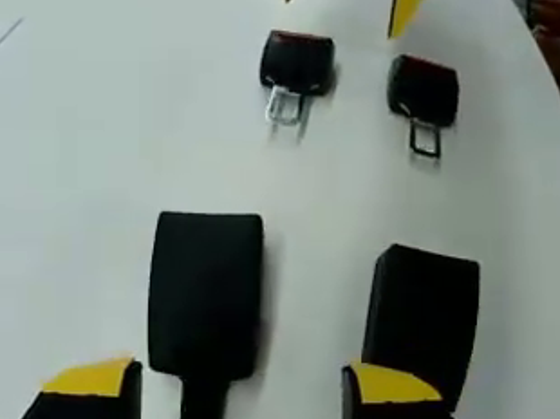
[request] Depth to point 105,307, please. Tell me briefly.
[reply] Seen from the camera, point 105,307 lies at a depth of 7.0 in.
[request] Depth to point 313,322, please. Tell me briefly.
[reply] Seen from the camera, point 313,322 lies at a depth of 7.2 in.
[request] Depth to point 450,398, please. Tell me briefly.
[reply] Seen from the camera, point 450,398 lies at a depth of 5.7 in.
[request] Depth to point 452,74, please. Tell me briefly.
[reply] Seen from the camera, point 452,74 lies at a depth of 9.7 in.
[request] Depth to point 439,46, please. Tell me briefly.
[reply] Seen from the camera, point 439,46 lies at a depth of 12.1 in.
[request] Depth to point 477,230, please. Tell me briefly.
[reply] Seen from the camera, point 477,230 lies at a depth of 8.4 in.
